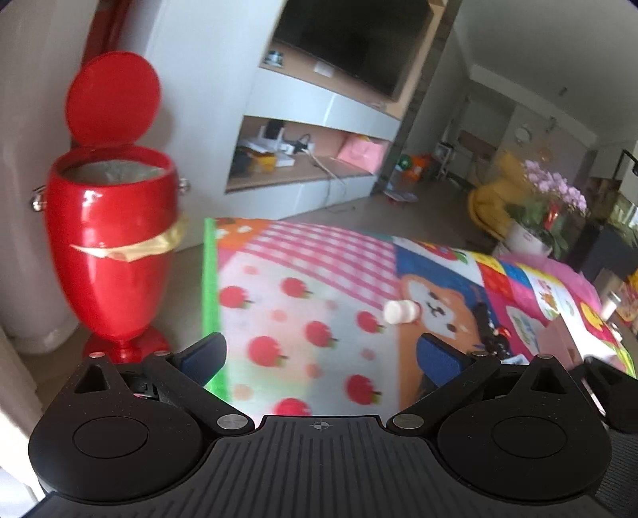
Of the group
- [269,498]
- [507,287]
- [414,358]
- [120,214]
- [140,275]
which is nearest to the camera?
[269,498]

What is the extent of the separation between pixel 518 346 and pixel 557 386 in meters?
0.396

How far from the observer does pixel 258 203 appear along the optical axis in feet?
4.498

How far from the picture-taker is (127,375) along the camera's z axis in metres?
0.074

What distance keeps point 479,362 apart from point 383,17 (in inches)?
81.09

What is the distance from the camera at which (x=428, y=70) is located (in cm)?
217.2

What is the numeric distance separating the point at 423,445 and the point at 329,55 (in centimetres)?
167.3

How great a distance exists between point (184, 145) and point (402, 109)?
1965 mm

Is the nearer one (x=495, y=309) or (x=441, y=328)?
(x=441, y=328)

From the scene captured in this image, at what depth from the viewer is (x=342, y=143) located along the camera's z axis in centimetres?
225.3

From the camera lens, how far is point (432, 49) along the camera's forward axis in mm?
2023

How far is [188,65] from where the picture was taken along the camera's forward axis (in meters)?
0.677

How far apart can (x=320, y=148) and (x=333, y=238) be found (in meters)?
1.832

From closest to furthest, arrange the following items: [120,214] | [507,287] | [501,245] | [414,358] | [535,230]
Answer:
[414,358] → [120,214] → [507,287] → [535,230] → [501,245]

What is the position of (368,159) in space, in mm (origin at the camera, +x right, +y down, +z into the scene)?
(389, -827, 2266)

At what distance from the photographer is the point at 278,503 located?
0.126 feet

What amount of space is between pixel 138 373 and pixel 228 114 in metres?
1.054

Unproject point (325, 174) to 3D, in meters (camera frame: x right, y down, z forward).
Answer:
(0.038, -0.553, 1.812)

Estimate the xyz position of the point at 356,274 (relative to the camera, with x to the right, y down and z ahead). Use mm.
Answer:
(46, 15, 375)

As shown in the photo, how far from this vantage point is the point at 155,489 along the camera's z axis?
36 mm

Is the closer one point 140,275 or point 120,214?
point 120,214

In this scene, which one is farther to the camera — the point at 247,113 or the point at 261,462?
the point at 247,113

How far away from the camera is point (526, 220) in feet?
3.872
